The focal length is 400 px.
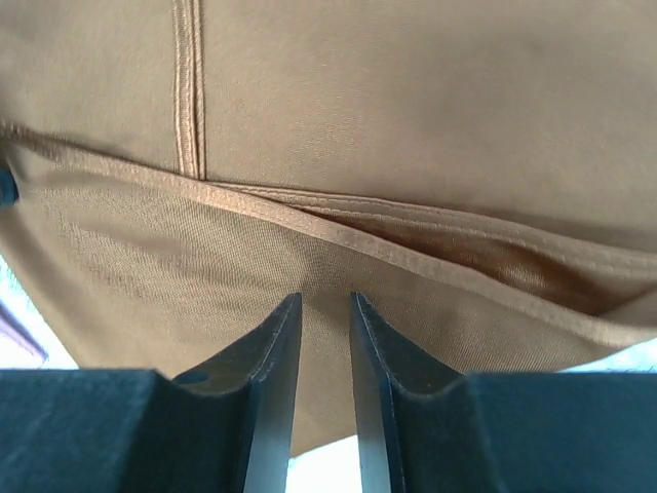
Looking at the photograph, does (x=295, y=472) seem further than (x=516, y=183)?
Yes

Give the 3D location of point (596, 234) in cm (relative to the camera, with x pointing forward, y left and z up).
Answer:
(11.6, -7.8, 0.5)

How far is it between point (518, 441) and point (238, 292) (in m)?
0.14

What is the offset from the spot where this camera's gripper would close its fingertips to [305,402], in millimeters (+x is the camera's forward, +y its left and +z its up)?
(27, 9, -47)

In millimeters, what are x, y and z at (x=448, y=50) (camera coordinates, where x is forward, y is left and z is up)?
(113, -34, 56)

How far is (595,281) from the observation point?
0.394 ft

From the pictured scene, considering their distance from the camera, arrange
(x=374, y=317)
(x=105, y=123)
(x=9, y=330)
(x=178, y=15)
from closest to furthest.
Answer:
(x=374, y=317), (x=178, y=15), (x=105, y=123), (x=9, y=330)

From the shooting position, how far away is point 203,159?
15.2cm

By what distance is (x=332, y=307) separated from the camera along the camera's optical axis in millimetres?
155

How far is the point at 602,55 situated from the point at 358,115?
0.07 meters

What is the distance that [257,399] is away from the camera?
6.9 centimetres

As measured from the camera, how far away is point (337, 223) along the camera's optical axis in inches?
5.51

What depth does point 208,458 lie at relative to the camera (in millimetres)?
54

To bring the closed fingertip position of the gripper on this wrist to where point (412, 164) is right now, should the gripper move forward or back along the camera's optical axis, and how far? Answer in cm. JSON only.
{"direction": "back", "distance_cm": 2.2}

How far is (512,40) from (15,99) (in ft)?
0.64

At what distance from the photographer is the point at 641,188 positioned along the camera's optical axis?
108 millimetres

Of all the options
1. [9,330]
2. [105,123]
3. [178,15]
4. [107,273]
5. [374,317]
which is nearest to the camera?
[374,317]

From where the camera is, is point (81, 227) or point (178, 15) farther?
point (81, 227)

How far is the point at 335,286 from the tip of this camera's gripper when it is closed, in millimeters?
7

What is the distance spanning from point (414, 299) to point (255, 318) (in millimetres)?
66

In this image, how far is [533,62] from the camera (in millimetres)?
107

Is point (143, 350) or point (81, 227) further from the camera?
point (143, 350)

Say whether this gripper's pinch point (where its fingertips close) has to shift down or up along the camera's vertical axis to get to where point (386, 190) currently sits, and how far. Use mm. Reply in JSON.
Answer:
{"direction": "up", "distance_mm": 39}

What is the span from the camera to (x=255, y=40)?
13.0 cm

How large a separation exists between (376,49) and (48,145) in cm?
14.2

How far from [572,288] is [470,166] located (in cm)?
4.9

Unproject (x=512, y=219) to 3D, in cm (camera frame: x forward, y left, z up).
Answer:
(12.3, -5.6, 1.0)
